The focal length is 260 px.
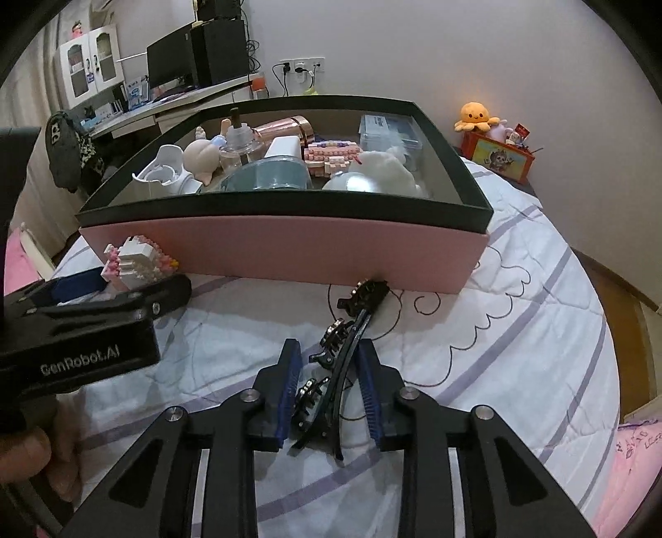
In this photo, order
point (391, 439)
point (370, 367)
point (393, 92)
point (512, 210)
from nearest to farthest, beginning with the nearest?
point (391, 439) < point (370, 367) < point (512, 210) < point (393, 92)

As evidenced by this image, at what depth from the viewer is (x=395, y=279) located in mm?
135

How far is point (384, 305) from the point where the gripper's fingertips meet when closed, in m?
0.04

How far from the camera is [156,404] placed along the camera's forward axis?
10.0 centimetres

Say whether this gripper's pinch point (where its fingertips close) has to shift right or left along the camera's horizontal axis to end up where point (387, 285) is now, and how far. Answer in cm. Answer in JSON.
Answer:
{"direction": "right", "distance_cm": 3.3}

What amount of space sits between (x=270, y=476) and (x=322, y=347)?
67mm

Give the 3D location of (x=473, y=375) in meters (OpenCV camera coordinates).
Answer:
(0.074, 0.046, 0.107)

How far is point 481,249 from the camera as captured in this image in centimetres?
11.0

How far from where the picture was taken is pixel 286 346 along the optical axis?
110 millimetres

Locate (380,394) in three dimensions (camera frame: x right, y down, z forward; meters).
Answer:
(0.018, 0.037, 0.079)

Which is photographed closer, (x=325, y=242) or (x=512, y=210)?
(x=325, y=242)

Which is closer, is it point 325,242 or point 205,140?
point 325,242

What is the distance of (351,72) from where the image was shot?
36.82 inches

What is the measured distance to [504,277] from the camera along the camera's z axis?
0.468 ft

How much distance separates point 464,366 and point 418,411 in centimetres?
6.1

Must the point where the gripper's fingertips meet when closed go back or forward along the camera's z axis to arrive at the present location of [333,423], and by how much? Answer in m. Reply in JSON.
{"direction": "back", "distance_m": 0.034}

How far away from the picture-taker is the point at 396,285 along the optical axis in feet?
0.46

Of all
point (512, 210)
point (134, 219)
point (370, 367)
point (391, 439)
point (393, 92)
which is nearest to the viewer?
point (391, 439)

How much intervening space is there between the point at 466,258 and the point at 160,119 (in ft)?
4.48

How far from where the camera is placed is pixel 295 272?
0.462 feet

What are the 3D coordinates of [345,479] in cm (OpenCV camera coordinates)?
(0.8, 8.1, 8.3)

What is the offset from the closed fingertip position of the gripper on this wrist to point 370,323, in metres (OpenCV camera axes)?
(0.022, -0.016, 0.001)

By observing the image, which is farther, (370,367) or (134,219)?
(134,219)

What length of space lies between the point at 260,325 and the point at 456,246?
108mm

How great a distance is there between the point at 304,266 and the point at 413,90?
4.193 feet

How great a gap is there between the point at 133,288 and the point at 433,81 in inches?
52.90

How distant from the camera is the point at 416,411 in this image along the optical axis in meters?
0.07
